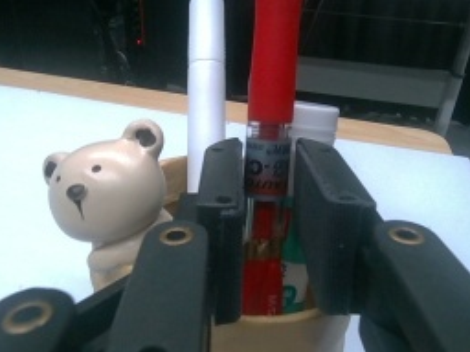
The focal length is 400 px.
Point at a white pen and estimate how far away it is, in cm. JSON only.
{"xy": [204, 8], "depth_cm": 13.5}
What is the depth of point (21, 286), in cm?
18.1
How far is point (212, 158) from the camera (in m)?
0.091
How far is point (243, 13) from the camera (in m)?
1.699
